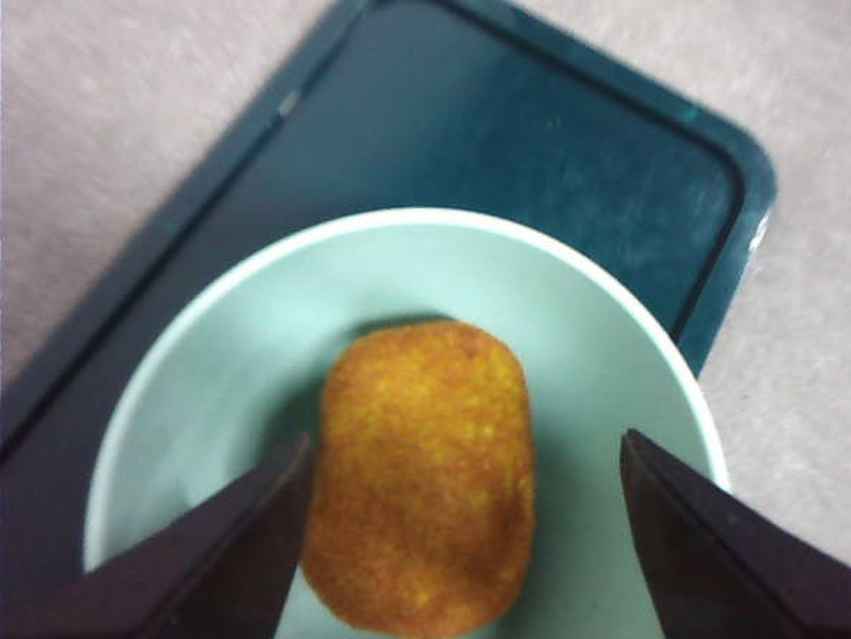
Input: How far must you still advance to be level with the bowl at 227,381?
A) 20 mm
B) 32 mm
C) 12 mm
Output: B
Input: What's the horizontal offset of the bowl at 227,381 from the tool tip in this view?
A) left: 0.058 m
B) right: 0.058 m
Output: A
